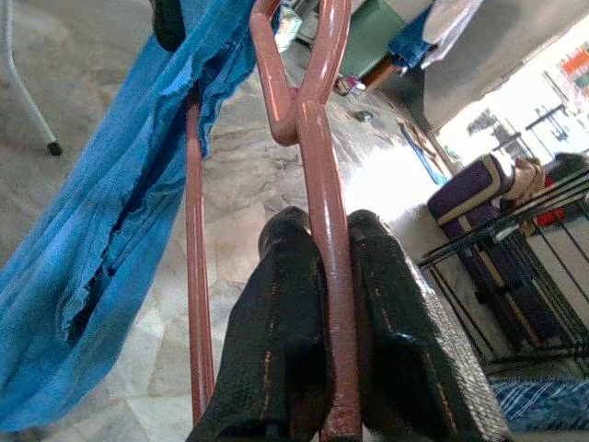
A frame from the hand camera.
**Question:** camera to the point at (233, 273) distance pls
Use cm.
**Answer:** Around 105.9 centimetres.

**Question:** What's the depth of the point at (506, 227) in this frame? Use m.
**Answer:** Close to 1.179 metres.

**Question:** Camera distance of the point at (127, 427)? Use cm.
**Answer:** Estimated at 73.4 centimetres.

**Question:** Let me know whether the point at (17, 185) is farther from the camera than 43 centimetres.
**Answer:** Yes.

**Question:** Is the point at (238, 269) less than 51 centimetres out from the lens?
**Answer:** No.

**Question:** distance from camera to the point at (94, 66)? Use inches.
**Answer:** Roughly 44.2 inches from the viewpoint.

